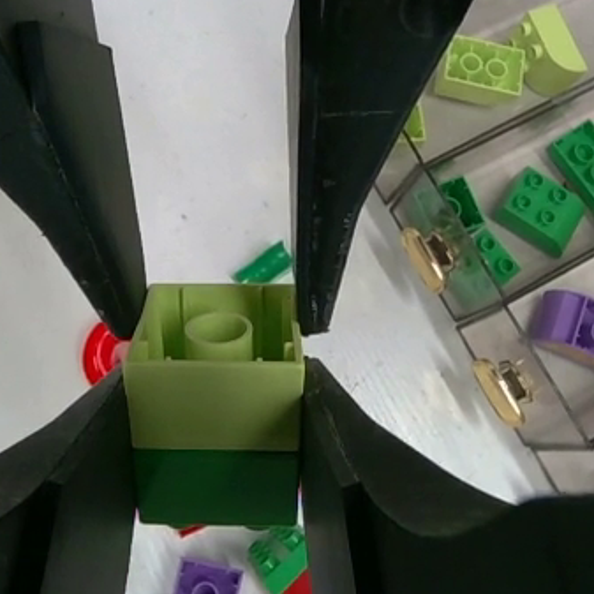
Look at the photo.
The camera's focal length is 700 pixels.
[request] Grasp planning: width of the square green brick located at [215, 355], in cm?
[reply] 3.2cm
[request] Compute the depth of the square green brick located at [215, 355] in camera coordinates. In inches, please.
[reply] 5.2in
